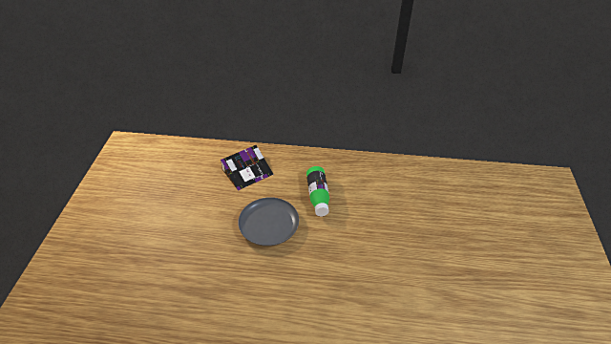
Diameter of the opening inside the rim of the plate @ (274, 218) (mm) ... 131 mm
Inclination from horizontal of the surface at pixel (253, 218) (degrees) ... 1°
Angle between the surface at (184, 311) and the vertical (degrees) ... 90°
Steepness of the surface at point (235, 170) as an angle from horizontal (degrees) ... 23°
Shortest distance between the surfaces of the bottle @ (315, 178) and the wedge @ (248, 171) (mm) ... 84 mm
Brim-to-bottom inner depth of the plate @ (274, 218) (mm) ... 13 mm
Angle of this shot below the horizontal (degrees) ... 45°
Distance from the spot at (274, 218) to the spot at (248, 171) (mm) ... 155 mm
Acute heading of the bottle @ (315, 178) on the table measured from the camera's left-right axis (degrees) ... 84°
